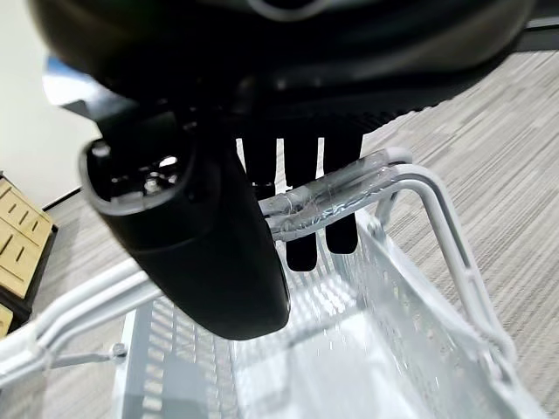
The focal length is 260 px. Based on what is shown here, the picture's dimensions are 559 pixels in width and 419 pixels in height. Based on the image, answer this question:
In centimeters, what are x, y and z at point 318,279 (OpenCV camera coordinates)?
(5.8, 9.1, 38.4)

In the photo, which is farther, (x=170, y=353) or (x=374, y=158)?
(x=170, y=353)

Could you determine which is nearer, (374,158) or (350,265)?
(374,158)

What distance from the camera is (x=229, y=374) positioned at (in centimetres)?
32.9

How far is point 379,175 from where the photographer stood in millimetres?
120

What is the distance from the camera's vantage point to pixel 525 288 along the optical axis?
582mm

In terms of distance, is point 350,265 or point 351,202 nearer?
point 351,202

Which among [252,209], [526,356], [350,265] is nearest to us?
[252,209]

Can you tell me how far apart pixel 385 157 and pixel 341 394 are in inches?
11.66

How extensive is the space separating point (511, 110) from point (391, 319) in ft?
4.385

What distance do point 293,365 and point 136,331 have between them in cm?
19.8

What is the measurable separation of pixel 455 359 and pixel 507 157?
1050 millimetres

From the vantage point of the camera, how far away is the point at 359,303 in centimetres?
34.9

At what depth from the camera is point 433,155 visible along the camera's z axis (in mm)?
1110

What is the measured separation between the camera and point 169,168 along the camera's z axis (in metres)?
0.054

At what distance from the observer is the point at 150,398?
0.740ft

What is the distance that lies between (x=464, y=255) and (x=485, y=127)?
4.204 feet

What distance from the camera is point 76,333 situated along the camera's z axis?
5.22 inches

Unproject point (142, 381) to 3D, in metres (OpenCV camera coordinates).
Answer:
(-0.117, 0.141, 0.225)

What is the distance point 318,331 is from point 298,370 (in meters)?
0.054

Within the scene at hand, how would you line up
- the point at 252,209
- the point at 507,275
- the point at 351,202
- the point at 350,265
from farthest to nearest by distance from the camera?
the point at 507,275, the point at 350,265, the point at 351,202, the point at 252,209

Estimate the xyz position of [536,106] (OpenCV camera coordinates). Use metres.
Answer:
(1.047, -0.452, 1.048)

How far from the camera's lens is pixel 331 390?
30.9cm
